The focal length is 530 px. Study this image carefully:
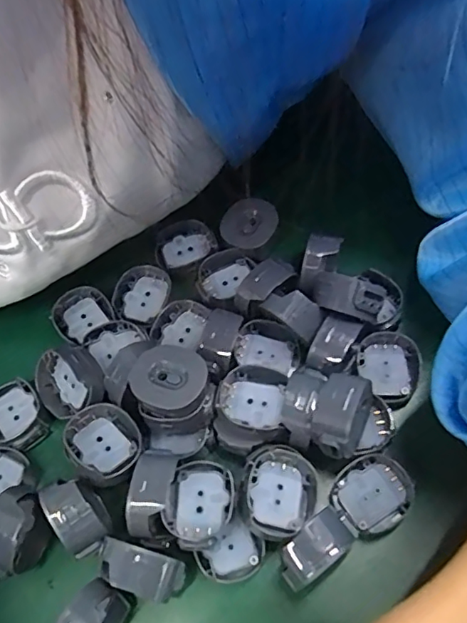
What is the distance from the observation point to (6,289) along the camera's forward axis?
217 mm

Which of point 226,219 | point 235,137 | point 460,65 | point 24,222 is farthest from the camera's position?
point 226,219

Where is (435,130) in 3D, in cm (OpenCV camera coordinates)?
(7.1, -6.3, 18.6)

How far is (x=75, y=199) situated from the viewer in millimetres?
187

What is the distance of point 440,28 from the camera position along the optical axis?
0.163 m

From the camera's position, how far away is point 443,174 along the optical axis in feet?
0.651

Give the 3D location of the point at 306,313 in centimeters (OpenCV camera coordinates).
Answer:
(2.8, 0.1, 20.4)

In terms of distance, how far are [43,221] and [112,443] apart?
8.4 cm

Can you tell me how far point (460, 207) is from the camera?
201 mm

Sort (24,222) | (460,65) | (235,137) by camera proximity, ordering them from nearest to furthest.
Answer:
(460,65), (24,222), (235,137)

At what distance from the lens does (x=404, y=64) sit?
0.182 meters

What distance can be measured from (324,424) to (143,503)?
0.066 m

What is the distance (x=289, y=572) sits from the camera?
6.67 inches

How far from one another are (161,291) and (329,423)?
9.9cm

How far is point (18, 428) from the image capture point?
0.696 ft

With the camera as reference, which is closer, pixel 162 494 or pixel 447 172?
pixel 162 494

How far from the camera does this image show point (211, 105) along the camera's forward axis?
0.180 m

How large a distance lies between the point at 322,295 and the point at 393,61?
0.085 m

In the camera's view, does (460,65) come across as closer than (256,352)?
Yes

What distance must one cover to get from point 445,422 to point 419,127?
106 millimetres

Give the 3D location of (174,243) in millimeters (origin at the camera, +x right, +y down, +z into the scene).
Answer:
(-28, -32, 250)

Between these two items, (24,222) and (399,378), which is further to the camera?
(399,378)
